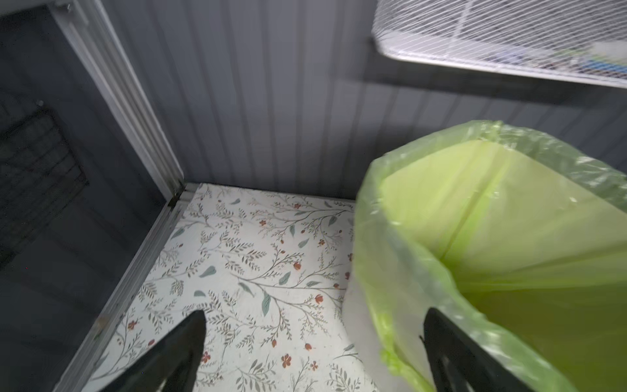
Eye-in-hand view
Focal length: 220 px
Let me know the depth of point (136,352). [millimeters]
345 millimeters
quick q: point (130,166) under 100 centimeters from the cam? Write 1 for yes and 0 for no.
1
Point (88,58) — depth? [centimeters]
34.4 centimeters
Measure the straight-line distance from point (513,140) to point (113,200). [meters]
0.644 meters
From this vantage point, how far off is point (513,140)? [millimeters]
256 millimeters
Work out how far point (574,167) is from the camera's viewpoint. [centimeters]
22.7 centimeters
